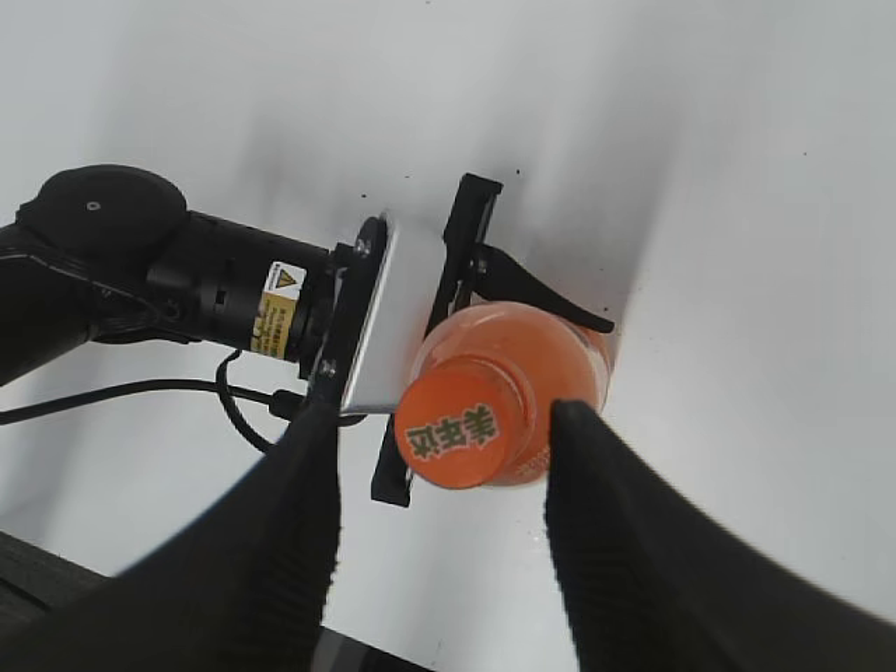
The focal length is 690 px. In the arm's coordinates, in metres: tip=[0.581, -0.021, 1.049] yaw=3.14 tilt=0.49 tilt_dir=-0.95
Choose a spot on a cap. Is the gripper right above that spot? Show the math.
Cap: at (468, 424)
Where the gripper would land: (483, 422)
Offset right in the picture ≈ -0.004 m
Offset up in the picture ≈ -0.001 m
Picture right, in the arm's axes = (cos(yaw), sin(yaw)) = (cos(3.14), sin(3.14)) = (-1.000, 0.002)
Picture up, in the arm's axes = (-sin(yaw), cos(yaw)) = (-0.002, -1.000)
Move = offset right · picture right + offset up · picture up = -0.004 · (-1.000, 0.002) + (-0.001) · (-0.002, -1.000) = (0.004, 0.001) m
New position = tip + move = (0.581, -0.021) + (0.004, 0.001) = (0.585, -0.020) m
Length of the move = √(0.004² + 0.001²) = 0.004 m
Lined up (within 0.02 m)? 0.004 < 0.02, so yes
